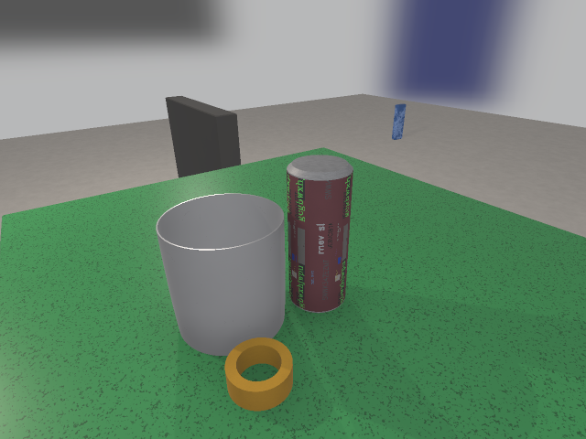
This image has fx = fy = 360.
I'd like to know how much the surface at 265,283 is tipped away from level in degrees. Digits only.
89
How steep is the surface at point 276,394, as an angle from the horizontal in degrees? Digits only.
90
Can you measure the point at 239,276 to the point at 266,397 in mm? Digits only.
81
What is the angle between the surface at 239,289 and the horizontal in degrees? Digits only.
90
